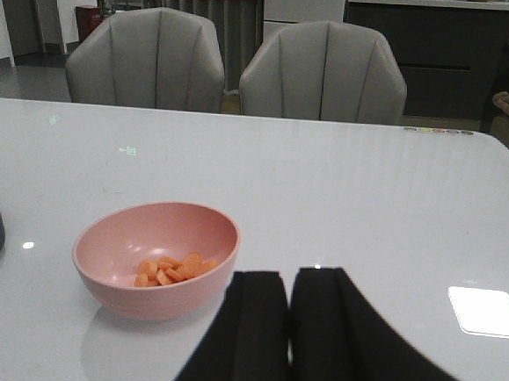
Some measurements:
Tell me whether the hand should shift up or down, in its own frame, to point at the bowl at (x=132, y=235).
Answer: down
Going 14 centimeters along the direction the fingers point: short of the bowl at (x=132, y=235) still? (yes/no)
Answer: yes
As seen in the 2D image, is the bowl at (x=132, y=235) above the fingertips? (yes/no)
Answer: yes
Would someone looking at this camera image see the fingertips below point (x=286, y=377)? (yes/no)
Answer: no
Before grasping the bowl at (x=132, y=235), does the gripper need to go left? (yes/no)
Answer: yes
